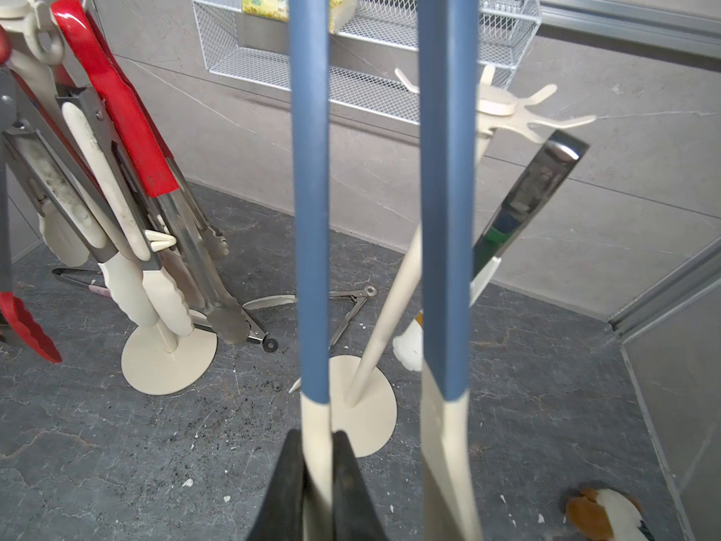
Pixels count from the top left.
Q: Depth estimate for the spot at pixel 178,462, please. Use centimetres. Return JSON.
A: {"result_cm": 36.1}
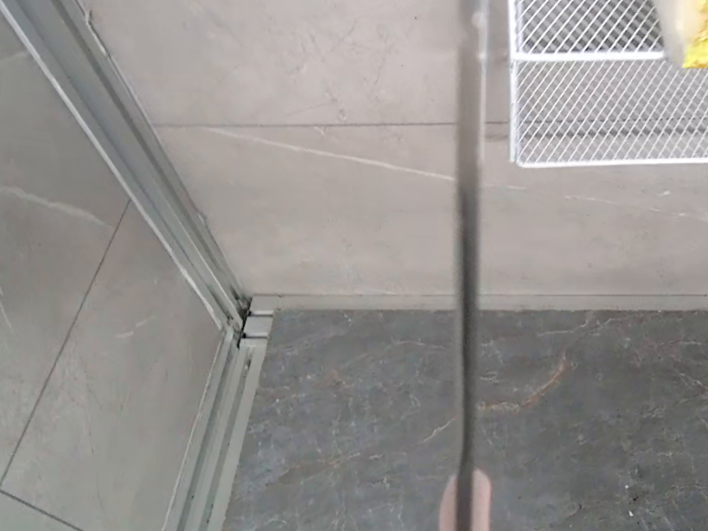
Q: Depth estimate for the spot at pixel 684,433, please. Use centimetres. Return JSON.
A: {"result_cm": 52.0}
